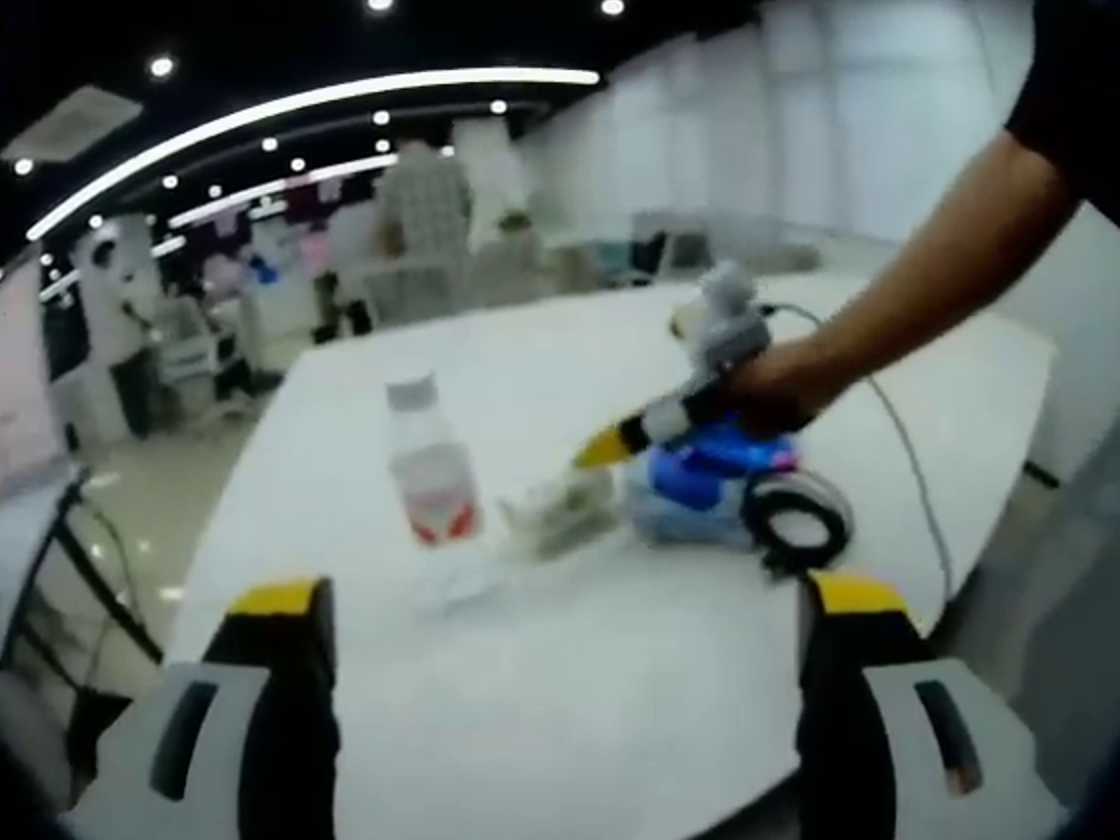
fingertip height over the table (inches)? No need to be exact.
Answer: 6 in.
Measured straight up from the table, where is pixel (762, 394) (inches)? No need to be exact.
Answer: 5 in.
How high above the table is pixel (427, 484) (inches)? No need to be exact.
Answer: 4 in.
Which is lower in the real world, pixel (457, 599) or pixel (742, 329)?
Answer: Pixel (457, 599).
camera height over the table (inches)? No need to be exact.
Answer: 10 in.
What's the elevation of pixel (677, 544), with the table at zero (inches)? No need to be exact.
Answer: 0 in.
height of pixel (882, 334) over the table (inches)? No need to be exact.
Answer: 7 in.
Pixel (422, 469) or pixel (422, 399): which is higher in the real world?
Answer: Pixel (422, 399).
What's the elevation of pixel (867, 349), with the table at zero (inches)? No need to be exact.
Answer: 7 in.
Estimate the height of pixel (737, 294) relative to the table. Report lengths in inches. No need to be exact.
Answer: 8 in.
